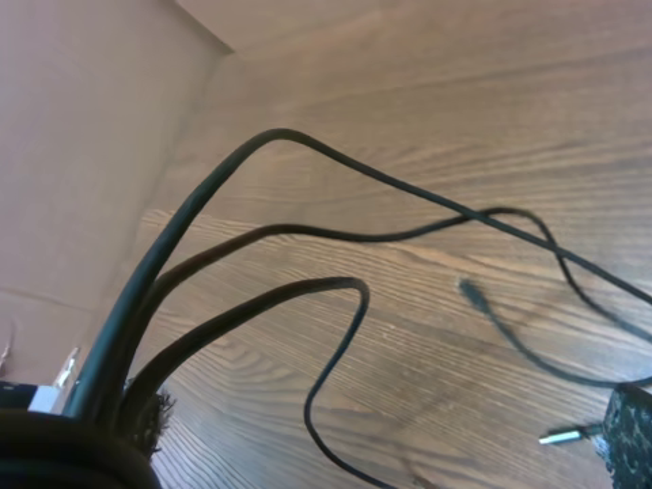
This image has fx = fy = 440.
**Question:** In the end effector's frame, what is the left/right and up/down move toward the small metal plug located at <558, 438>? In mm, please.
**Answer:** 118 mm to the right, then 187 mm down

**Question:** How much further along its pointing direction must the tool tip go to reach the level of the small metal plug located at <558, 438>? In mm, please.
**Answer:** 157 mm

